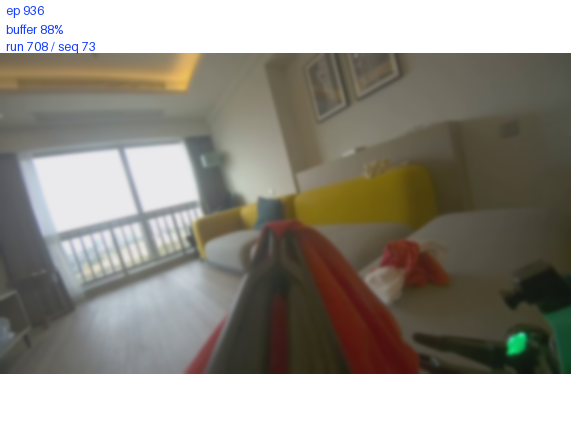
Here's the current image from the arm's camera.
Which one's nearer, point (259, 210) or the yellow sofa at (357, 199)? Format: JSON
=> {"estimate": "yellow sofa at (357, 199)"}
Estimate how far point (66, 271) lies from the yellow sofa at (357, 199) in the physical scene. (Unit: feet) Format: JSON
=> {"estimate_ft": 11.4}
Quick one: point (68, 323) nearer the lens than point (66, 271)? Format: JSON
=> {"estimate": true}
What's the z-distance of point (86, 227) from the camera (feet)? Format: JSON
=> {"estimate_ft": 9.5}
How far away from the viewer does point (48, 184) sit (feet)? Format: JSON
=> {"estimate_ft": 8.9}
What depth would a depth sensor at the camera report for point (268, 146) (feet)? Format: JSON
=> {"estimate_ft": 8.9}
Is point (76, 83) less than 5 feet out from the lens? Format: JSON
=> {"estimate": false}
